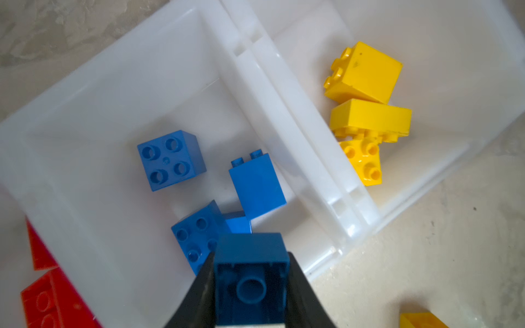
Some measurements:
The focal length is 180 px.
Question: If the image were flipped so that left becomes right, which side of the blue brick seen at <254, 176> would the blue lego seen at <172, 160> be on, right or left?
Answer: right

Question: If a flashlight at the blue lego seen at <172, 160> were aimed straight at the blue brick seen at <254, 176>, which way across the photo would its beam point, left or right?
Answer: right

